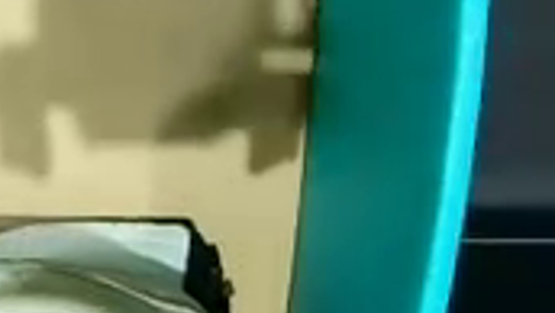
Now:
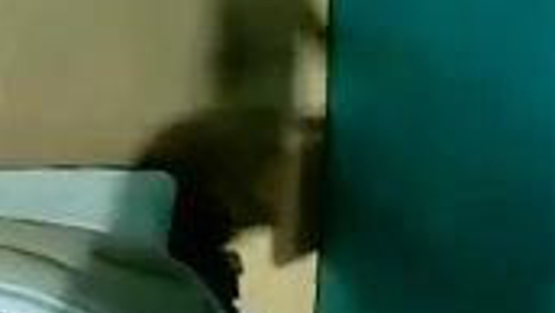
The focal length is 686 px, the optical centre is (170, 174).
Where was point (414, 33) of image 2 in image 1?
[357, 158]
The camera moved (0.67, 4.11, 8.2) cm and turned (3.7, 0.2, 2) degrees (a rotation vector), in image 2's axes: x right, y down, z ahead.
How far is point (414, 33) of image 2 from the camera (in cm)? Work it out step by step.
Match in image 1: (357, 158)
Lens distortion: too large to triangulate
Depth ~ 15.6 cm
